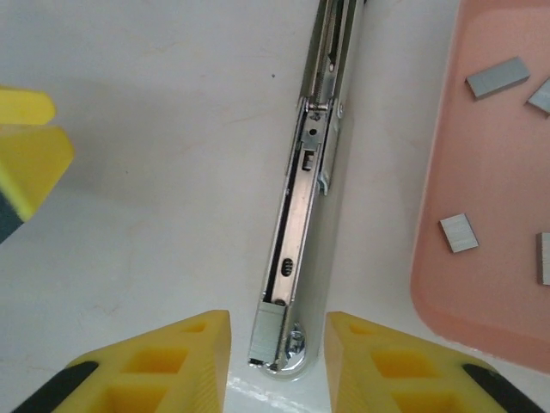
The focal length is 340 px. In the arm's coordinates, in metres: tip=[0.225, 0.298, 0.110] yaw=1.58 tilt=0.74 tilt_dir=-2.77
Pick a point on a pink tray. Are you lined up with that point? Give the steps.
Pink tray: at (447, 285)
Going straight down, the gripper lands at: (331, 305)
Error right in the picture ≈ 0.058 m
Error up in the picture ≈ 0.011 m
Picture right, in the arm's axes = (cos(yaw), sin(yaw)) = (cos(1.58), sin(1.58)) = (-0.009, 1.000)
Picture up, in the arm's axes = (-sin(yaw), cos(yaw)) = (-1.000, -0.009)
Move = error right * picture right + error up * picture up = 0.058 * (-0.009, 1.000) + 0.011 * (-1.000, -0.009) = (-0.012, 0.058) m
Goal = tip + move = (0.225, 0.298) + (-0.012, 0.058) = (0.213, 0.356) m
Distance to move = sqrt((-0.012)^2 + 0.058^2) = 0.059 m
Lined up (within 0.02 m)? 0.059 >= 0.02, so no
